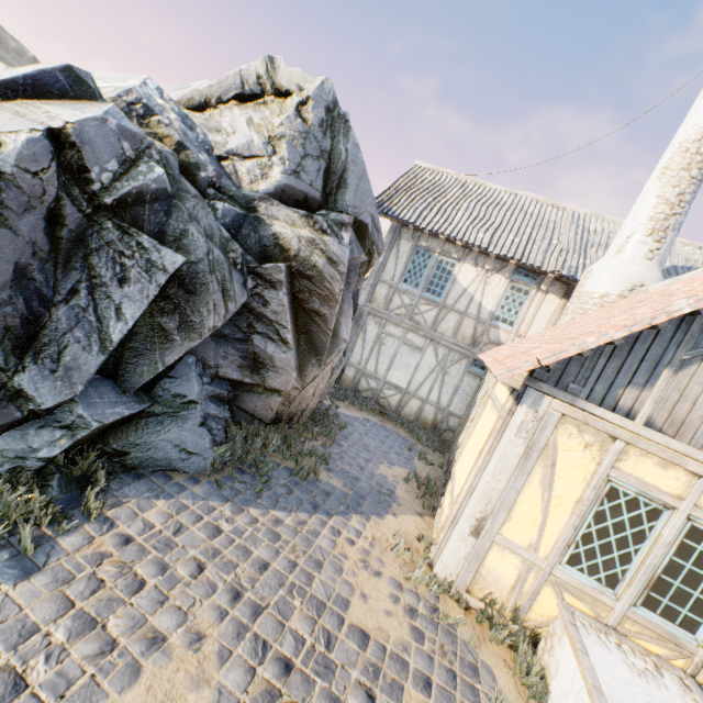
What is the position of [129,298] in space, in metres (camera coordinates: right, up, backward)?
(-2.75, 0.66, -4.34)

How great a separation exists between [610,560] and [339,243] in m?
6.41

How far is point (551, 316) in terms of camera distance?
10031 millimetres

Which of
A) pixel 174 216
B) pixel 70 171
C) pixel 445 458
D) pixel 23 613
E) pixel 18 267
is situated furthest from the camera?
pixel 445 458

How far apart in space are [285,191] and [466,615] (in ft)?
23.9

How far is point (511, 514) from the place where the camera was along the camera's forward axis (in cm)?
457

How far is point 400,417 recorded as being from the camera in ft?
37.0

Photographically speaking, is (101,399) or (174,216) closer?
(101,399)

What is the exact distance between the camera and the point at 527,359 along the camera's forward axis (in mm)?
4266

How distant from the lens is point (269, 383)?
663cm

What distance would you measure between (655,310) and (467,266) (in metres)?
7.08

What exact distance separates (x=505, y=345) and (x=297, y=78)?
26.5ft

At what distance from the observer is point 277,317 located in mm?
6316

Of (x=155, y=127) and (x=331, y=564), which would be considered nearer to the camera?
(x=331, y=564)

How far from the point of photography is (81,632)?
2.74 metres

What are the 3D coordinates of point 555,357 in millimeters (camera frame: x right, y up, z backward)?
(2287, -68, -3945)

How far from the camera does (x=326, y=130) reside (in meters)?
7.38

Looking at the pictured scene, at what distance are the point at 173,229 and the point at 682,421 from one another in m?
7.02

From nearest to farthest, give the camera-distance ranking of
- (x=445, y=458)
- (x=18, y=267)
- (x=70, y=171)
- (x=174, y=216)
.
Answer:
(x=18, y=267), (x=70, y=171), (x=174, y=216), (x=445, y=458)

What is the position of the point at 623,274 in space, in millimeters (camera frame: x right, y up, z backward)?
(6465, 1842, -8359)

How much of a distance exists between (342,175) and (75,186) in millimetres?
4997

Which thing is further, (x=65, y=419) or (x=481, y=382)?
(x=481, y=382)

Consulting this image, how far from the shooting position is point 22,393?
3.71 meters
